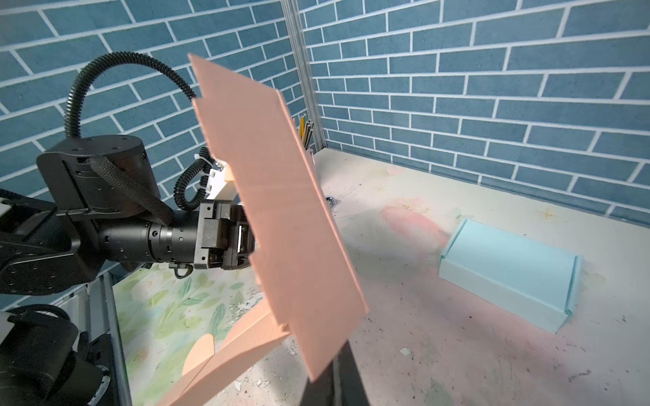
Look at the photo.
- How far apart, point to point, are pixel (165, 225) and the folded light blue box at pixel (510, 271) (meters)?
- ~0.441 m
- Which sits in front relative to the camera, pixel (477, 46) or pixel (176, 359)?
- pixel (176, 359)
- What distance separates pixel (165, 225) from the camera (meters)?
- ~0.242 m
